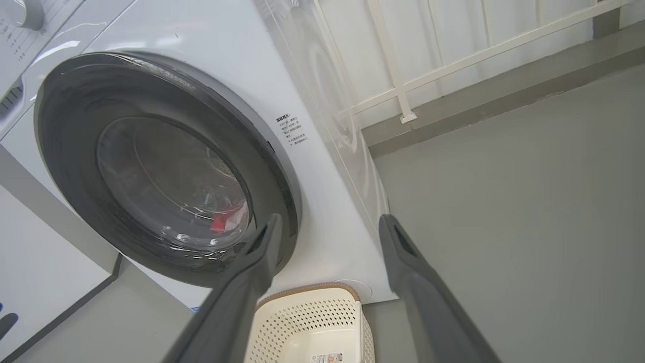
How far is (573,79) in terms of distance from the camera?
0.894 metres

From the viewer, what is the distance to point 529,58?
1044 mm

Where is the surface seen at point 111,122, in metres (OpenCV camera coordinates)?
(-0.335, -0.092, 0.381)

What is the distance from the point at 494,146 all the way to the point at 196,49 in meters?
0.937

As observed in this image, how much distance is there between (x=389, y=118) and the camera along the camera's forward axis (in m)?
1.226

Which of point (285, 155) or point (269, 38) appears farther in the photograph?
point (285, 155)

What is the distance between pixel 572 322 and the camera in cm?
39.6

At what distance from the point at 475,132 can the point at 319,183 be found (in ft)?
2.793

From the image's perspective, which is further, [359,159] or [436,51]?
[436,51]

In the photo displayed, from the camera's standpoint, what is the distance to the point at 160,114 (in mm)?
346

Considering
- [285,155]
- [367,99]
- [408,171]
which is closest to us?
[285,155]

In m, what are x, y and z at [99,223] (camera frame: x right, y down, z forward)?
(-0.459, 0.089, 0.491)

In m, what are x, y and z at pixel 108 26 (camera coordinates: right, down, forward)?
(-0.283, -0.205, 0.310)

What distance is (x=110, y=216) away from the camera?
1.620ft

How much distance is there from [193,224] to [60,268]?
4.972 ft

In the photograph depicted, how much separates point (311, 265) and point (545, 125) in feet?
3.011

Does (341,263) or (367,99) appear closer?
(341,263)

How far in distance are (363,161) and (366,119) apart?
26.63 inches

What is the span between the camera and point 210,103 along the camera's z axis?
30.4cm

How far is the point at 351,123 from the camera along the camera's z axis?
0.622 meters

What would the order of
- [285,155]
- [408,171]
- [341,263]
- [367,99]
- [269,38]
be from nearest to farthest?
[269,38]
[285,155]
[341,263]
[408,171]
[367,99]

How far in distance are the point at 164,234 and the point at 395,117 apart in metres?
1.066

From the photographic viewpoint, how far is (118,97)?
0.332m
